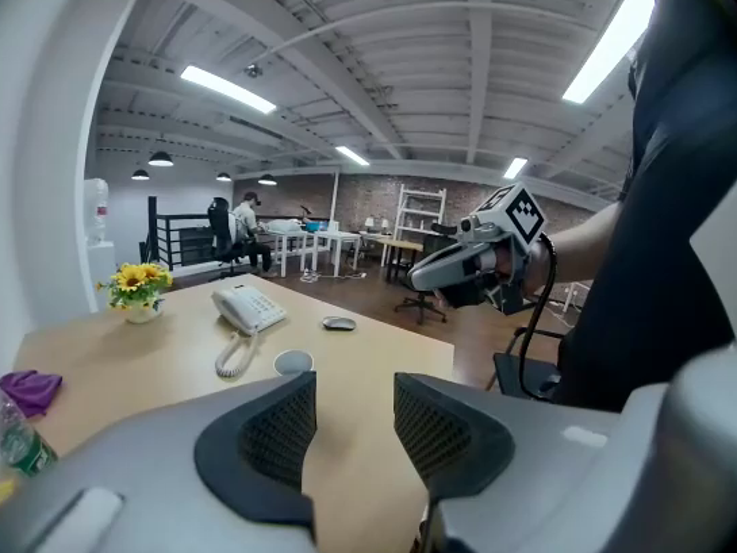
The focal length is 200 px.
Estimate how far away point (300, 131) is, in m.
3.714
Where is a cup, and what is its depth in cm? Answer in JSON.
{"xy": [294, 363], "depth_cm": 36.8}
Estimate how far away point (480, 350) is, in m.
1.873
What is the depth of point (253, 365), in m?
0.426
